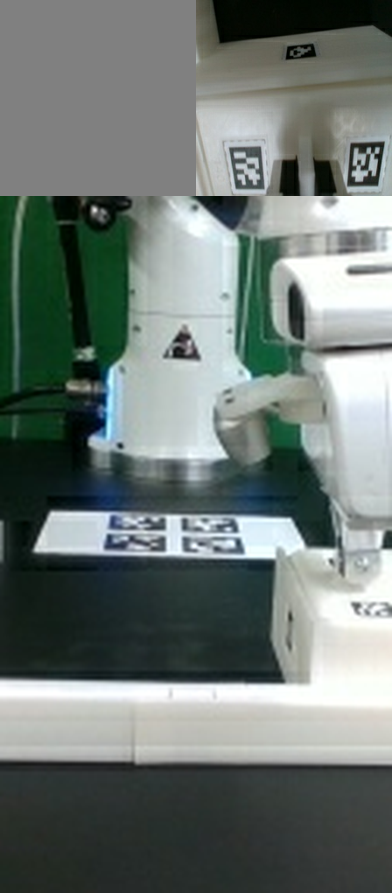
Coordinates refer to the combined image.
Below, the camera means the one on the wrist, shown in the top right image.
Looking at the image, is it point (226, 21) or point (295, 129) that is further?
point (226, 21)

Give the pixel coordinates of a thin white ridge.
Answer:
[302, 150]

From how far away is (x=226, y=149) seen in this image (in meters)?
0.085

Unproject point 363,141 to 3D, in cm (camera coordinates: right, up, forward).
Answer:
(4.0, -1.5, 8.1)

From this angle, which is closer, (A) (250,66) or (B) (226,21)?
(A) (250,66)

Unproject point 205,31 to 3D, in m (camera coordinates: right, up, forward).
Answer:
(-0.068, 0.027, 0.105)

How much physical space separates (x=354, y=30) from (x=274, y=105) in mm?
79

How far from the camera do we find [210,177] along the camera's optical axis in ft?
0.286

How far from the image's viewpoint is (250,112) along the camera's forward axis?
78 mm

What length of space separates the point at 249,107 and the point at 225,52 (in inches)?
1.45

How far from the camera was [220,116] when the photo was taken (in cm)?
7.8

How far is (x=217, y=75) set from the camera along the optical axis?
0.239ft

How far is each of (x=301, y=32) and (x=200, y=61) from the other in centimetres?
7.9

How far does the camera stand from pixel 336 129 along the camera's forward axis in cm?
8.0

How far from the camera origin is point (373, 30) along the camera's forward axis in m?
0.115

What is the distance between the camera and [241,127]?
81 millimetres

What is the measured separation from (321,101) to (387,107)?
0.036m
